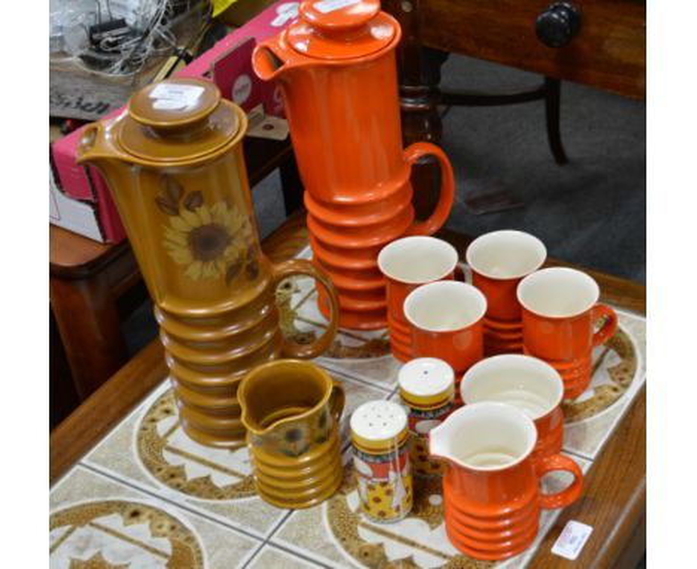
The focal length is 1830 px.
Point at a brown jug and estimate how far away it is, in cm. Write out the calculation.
Position in the image: (197, 246)
Endpoints: (155, 85), (242, 440)
Span in the image = √((242 - 155)² + (440 - 85)²) = 366 px
Actual span ≈ 29.0 cm
Distance = focal length · actual span / span in the image = 1830 · 29.0 / 366 = 145.0 cm
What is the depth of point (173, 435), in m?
1.57
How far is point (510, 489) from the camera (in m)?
1.40
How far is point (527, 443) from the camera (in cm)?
141.4
